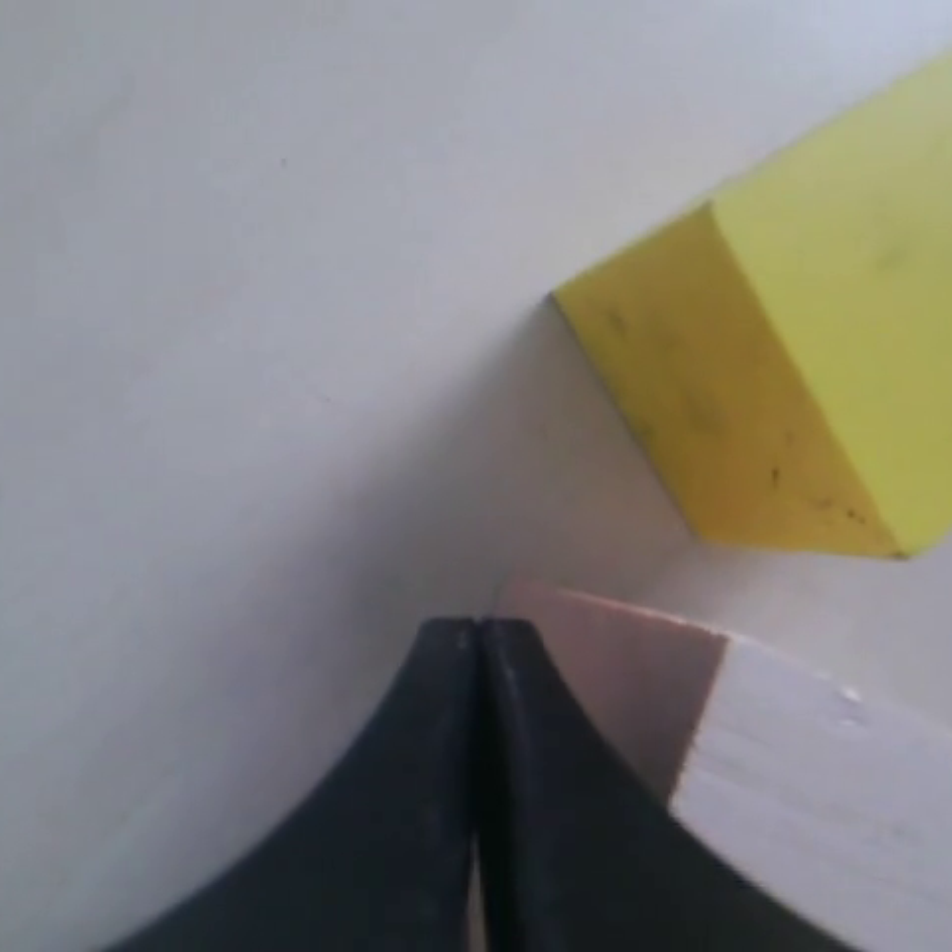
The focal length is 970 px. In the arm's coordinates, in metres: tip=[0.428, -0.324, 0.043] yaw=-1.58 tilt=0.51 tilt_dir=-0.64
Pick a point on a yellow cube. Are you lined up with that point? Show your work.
Yellow cube: pixel (851, 342)
Where the gripper would land: (378, 620)
Offset right in the image: about 0.058 m
Offset up in the image: about 0.046 m
Image right, in the arm's axes = (cos(yaw), sin(yaw)) = (cos(-1.58), sin(-1.58)) = (-0.009, -1.000)
Image up, in the arm's axes = (-sin(yaw), cos(yaw)) = (1.000, -0.009)
Move = offset right * image right + offset up * image up = 0.058 * (-0.009, -1.000) + 0.046 * (1.000, -0.009) = (0.045, -0.058) m
New position = tip + move = (0.428, -0.324) + (0.045, -0.058) = (0.473, -0.382) m
Length of the move = sqrt(0.045^2 + (-0.058)^2) = 0.073 m
Lined up (within 0.02 m)? 0.073 >= 0.02, so no
